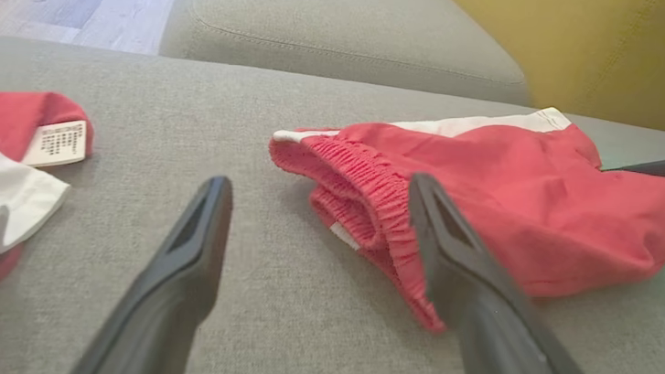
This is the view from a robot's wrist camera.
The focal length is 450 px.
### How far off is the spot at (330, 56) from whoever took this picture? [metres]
0.59 metres.

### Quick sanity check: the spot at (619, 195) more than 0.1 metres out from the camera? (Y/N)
Y.

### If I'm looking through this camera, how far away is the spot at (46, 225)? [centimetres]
21 centimetres.

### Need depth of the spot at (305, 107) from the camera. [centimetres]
36 centimetres.

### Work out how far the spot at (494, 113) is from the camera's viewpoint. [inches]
18 inches.

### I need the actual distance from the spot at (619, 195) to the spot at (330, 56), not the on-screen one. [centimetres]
40 centimetres.

